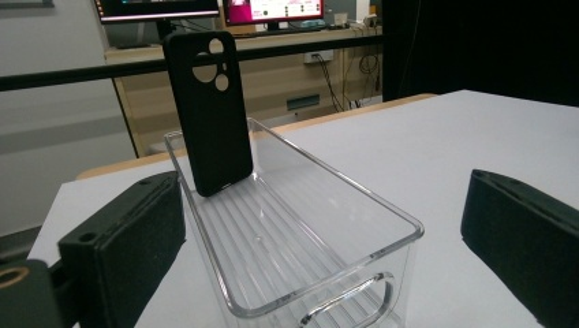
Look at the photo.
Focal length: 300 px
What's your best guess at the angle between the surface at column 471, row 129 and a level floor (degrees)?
About 0°.

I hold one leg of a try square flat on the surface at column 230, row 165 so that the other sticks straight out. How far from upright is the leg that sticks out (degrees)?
About 89°.

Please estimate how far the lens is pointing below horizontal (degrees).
About 25°.

